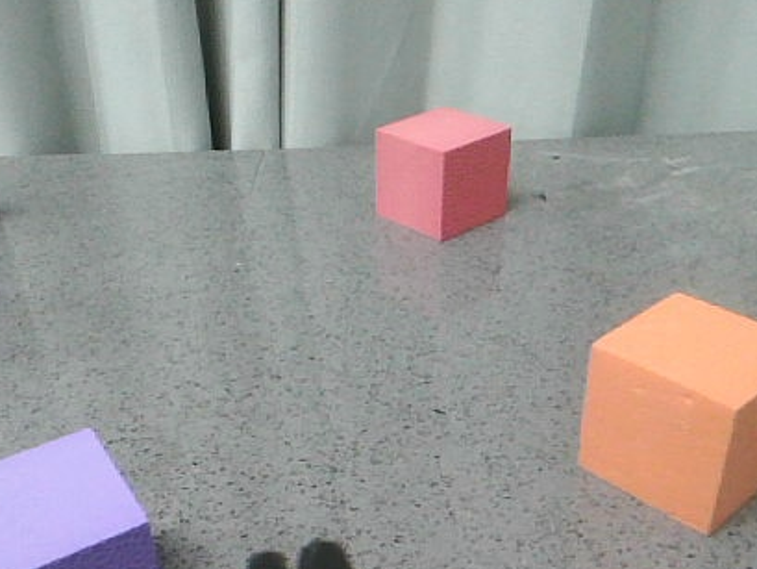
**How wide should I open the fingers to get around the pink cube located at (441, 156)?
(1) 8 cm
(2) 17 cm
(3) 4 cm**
1

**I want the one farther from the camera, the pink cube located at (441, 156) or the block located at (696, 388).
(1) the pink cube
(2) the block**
1

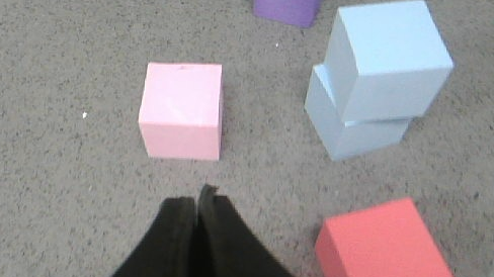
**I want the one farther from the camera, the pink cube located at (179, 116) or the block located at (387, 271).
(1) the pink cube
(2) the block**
1

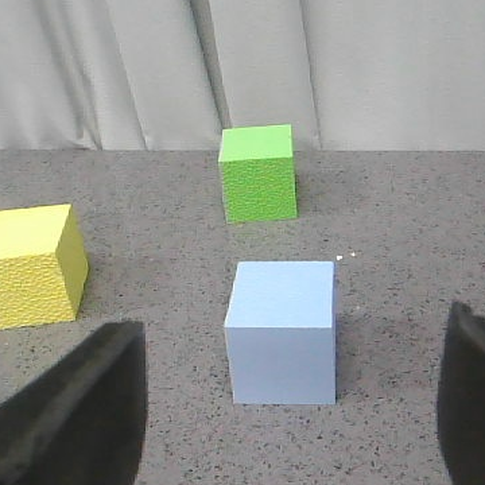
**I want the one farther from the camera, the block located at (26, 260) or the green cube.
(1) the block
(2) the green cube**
2

